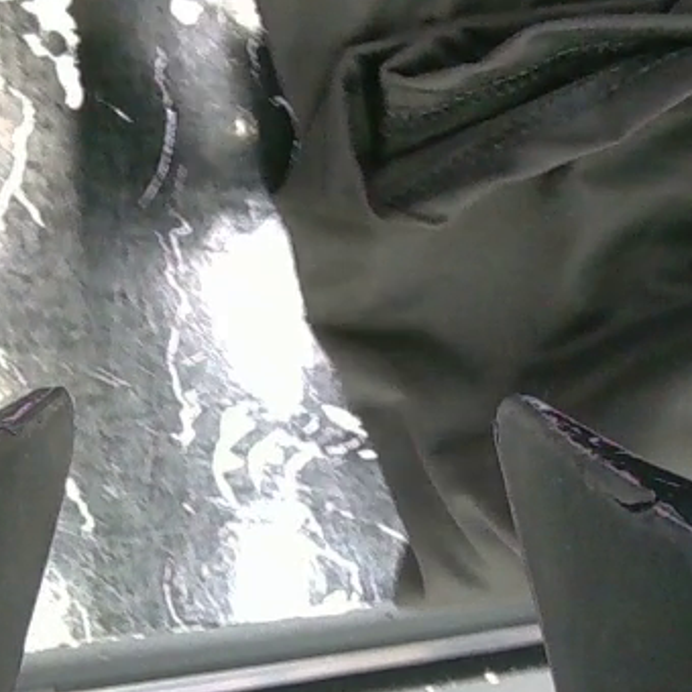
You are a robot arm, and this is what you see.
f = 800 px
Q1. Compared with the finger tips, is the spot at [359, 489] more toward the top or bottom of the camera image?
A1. bottom

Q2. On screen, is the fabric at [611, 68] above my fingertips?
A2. yes

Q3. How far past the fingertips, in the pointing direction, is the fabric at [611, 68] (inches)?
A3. 4 inches

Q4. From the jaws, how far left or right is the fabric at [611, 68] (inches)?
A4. right 3 inches

